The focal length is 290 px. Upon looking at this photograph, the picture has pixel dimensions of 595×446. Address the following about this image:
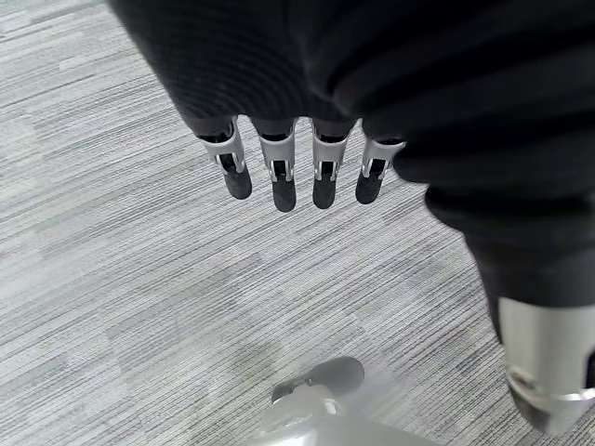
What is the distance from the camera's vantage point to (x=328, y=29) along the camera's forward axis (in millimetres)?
62

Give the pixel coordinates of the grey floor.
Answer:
[112,279]

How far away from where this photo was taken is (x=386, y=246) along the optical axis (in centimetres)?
62.8

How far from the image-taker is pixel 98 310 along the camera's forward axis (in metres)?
0.54

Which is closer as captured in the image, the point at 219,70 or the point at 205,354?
the point at 219,70

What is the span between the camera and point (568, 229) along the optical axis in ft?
0.26

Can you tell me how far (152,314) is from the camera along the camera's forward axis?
548 mm

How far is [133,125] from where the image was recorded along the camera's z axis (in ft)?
2.25

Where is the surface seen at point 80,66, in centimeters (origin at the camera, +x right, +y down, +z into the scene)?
(-57.2, -44.4, 74.3)

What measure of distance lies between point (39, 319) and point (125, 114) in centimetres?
47.7

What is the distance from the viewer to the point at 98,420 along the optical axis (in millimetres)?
482

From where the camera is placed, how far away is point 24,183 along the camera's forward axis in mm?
619

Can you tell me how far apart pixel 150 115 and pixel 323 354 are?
67.2cm

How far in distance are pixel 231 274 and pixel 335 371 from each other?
0.27m

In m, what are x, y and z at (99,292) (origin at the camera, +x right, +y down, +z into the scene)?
(-0.387, 0.100, 0.555)

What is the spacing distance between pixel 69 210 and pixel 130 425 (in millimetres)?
436

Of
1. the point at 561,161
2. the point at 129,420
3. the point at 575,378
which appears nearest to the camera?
the point at 561,161

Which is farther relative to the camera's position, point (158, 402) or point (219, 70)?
point (158, 402)
